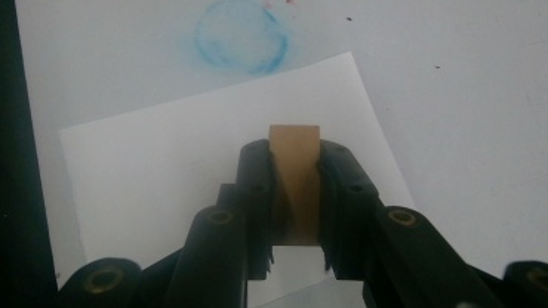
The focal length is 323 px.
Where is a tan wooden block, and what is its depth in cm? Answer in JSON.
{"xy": [293, 175], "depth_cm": 9.9}
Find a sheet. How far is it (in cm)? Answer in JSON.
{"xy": [166, 165], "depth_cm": 14.8}
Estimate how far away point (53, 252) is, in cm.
13.4
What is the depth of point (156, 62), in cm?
15.9
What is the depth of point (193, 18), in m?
0.167
